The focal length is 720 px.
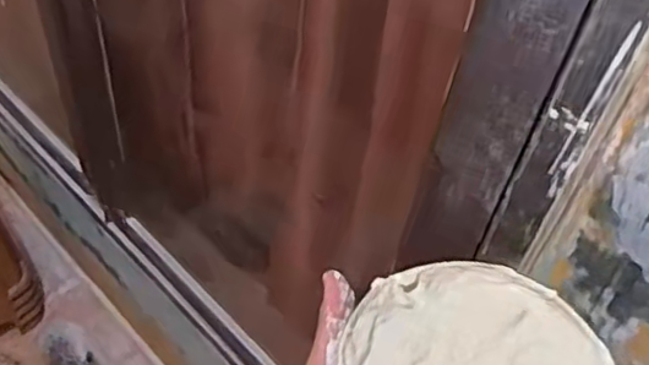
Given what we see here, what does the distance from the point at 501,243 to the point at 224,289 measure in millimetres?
1294

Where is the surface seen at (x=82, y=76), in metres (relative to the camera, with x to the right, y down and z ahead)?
(-0.392, -0.171, 1.129)

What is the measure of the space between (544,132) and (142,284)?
3.658 ft

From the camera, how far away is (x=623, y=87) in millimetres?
461

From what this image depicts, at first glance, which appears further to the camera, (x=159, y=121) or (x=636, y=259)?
(x=159, y=121)

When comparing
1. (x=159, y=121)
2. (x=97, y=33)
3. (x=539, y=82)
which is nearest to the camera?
(x=539, y=82)

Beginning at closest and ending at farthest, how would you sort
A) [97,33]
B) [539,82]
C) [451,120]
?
1. [539,82]
2. [451,120]
3. [97,33]

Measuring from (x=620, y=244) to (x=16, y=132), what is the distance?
58.52 inches

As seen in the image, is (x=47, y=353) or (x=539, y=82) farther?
(x=47, y=353)

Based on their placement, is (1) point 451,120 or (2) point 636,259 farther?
(1) point 451,120

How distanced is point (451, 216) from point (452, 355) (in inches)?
9.33

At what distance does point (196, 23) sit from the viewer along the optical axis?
128.2cm

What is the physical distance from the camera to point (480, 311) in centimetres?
44.3

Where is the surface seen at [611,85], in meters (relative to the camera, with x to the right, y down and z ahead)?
(0.169, -0.058, 0.466)

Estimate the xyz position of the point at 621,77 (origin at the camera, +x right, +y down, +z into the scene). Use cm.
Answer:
(17.1, -6.1, 45.9)

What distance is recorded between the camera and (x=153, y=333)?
1.515m

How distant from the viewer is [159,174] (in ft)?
5.231

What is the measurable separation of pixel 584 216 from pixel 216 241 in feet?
4.333

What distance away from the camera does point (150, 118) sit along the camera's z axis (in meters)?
1.424

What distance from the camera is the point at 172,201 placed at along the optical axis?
5.436 feet

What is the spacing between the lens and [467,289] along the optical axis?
44.9 centimetres

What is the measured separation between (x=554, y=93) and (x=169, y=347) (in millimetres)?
1178

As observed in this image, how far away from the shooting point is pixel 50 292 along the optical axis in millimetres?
1802
